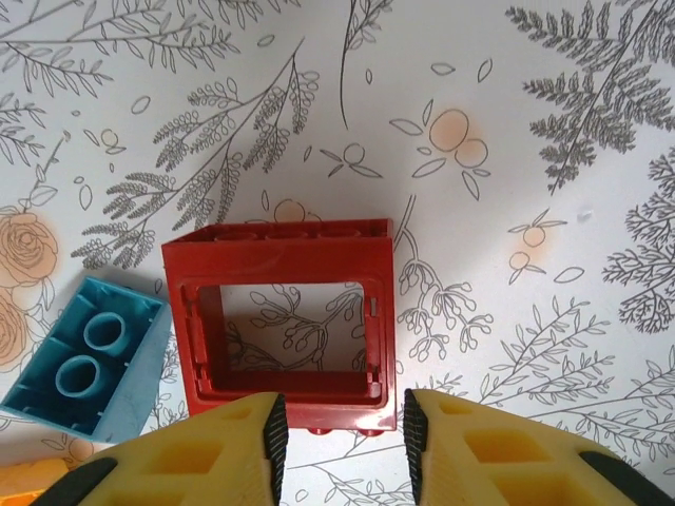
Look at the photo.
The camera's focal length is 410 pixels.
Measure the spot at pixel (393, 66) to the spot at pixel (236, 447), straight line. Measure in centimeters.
11.0 centimeters

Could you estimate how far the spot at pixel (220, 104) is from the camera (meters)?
About 0.133 meters from the camera.

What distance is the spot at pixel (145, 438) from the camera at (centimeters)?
Close to 6.9 centimeters.

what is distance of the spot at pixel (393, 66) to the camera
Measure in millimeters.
Close to 124 millimeters.

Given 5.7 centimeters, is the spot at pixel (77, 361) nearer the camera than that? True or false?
false

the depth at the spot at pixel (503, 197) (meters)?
Close to 0.130 meters.

